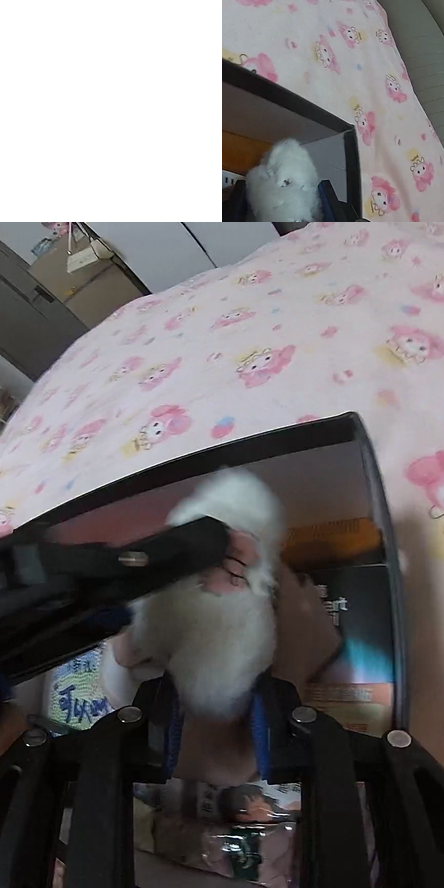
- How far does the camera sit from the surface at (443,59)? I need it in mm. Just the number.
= 822
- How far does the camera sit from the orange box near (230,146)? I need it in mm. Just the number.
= 149
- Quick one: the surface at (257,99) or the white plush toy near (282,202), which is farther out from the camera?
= surface at (257,99)
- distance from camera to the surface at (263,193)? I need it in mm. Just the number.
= 90
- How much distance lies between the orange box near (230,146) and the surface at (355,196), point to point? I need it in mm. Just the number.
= 117
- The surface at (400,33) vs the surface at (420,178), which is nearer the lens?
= surface at (420,178)
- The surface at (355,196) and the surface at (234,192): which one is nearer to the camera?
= surface at (234,192)
